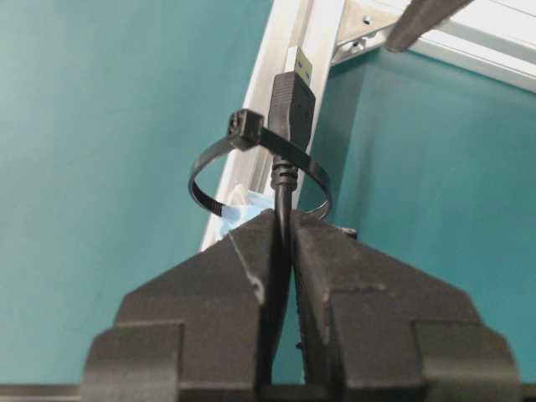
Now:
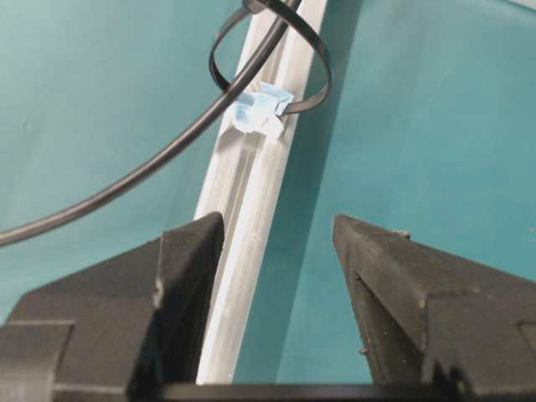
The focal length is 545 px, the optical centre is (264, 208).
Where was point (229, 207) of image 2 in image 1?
hidden
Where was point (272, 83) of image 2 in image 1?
[262, 190]
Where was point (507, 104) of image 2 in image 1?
[521, 201]
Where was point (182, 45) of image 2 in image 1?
[162, 140]
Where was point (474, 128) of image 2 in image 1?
[486, 229]
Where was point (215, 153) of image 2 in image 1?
hidden
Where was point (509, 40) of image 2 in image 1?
[519, 130]
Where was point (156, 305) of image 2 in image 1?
on the gripper
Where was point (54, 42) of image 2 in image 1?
[17, 139]
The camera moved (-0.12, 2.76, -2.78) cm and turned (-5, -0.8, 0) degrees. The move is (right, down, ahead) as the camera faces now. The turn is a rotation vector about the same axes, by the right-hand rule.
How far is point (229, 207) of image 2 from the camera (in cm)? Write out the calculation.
Match in image 1: hidden, so can't triangulate
Depth by eye ≈ 21.6 cm
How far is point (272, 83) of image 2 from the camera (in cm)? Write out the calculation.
Match in image 1: (262, 190)
Lens distortion: small
With the camera's turn undone = (262, 190) rotated by (5, 0.8, 0) degrees = (270, 142)
Shift in y = 142 - 83 = 59 px
Pixels from centre = 142 - 208 = -66 px
Depth = (focal length · move down - pixels from centre · move ahead) / shift = (545 · 2.76 - (-66) · (-2.78)) / 59 = (1504.2 - 183.48) / 59 = 1320.72 / 59 = 22.4 cm
